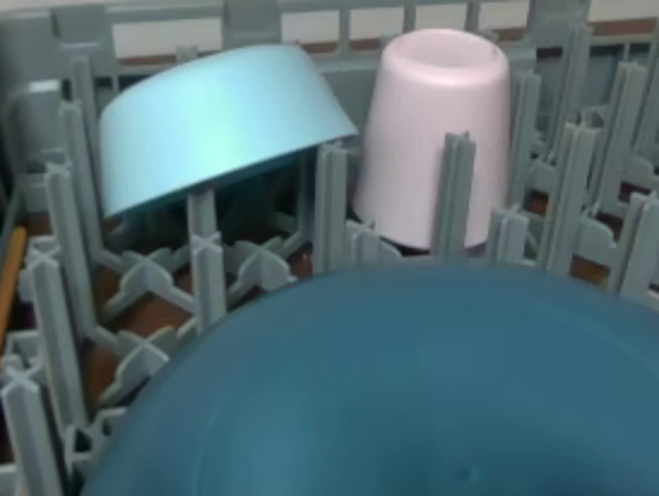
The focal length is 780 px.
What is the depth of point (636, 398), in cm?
18.2
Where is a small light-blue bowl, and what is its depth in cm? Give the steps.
Position in the image: (239, 107)
Edge pixels: (102, 155), (326, 82)
Size in pixels = sqrt((326 - 102)^2 + (155 - 82)^2) = 236 px
Actual size: about 9.6 cm
Distance = focal length * actual size / size in pixels = 780 * 9.6 / 236 = 31.7 cm
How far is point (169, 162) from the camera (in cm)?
29.0
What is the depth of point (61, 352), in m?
0.247
